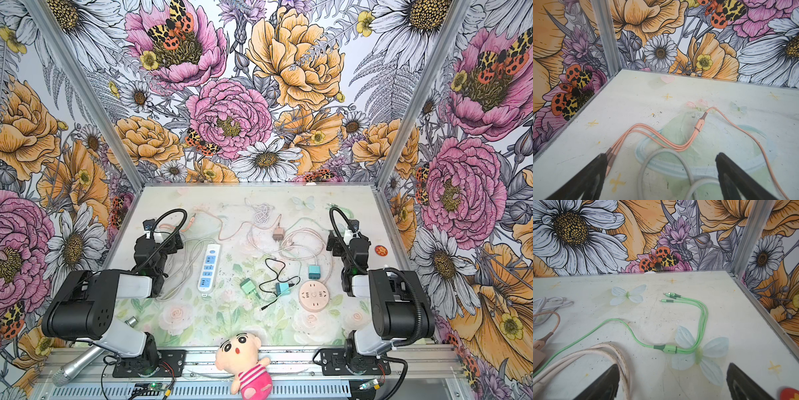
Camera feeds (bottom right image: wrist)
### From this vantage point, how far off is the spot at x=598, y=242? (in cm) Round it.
approximately 40 cm

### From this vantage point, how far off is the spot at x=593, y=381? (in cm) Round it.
approximately 17 cm

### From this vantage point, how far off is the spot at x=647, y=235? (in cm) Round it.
approximately 39 cm

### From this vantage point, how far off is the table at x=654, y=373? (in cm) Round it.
approximately 18 cm

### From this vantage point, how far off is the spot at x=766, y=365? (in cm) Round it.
approximately 17 cm

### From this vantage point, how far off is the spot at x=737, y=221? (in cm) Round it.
approximately 36 cm

